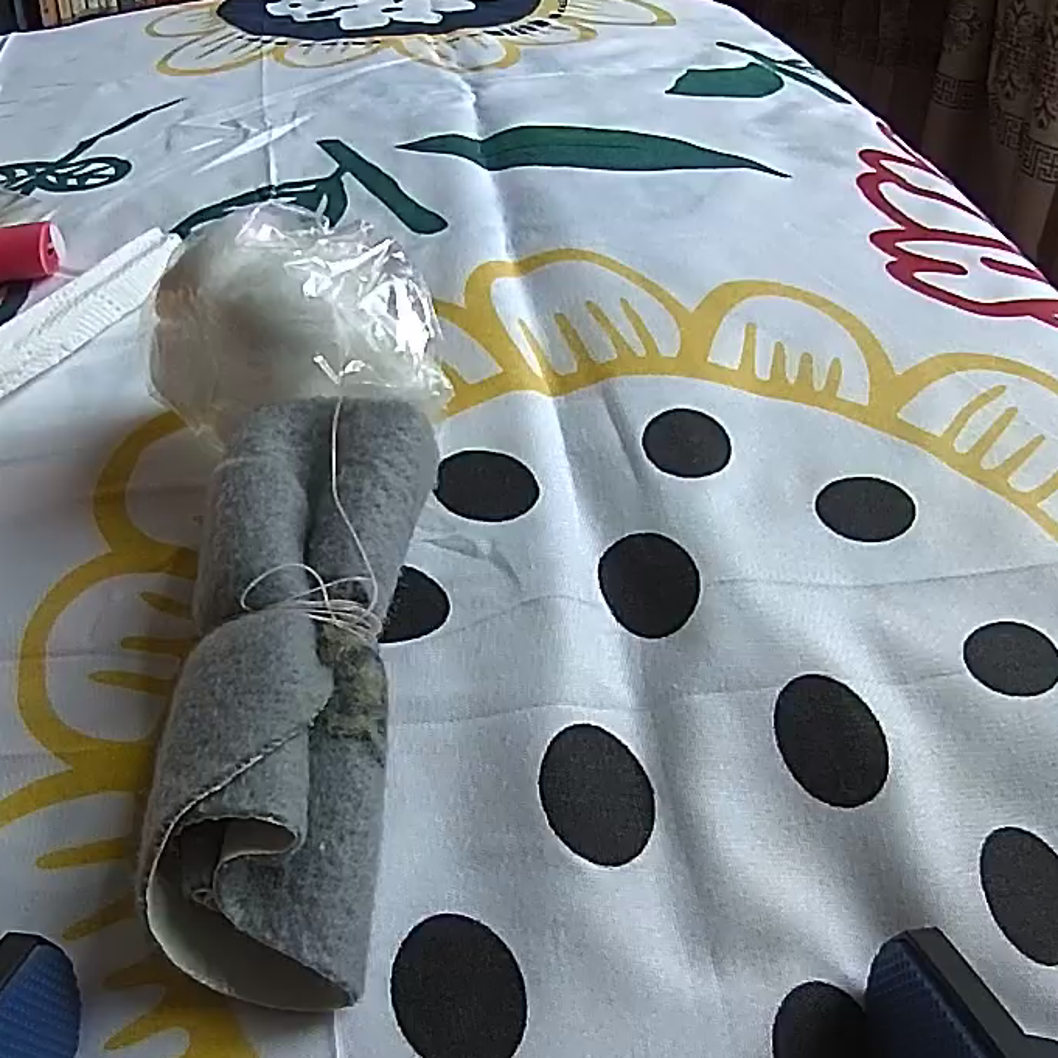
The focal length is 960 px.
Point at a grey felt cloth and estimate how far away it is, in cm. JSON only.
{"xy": [267, 779], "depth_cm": 10.2}
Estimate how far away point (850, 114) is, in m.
0.292
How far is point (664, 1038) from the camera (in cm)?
10.5
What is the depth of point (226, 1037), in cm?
10.6
